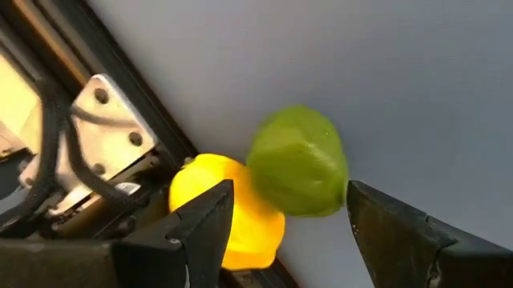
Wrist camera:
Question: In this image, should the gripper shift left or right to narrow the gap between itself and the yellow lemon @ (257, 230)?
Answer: left

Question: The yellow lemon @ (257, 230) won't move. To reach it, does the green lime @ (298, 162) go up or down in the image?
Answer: down

